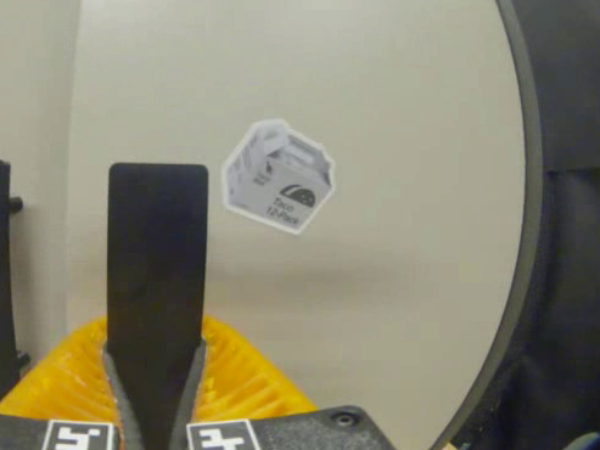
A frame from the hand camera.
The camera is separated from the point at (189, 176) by 0.112 m.
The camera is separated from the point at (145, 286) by 0.113 m.
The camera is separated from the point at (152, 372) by 0.117 m.
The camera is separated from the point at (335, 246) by 0.174 m.
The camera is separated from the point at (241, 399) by 0.091 m.
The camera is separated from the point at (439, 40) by 0.181 m.
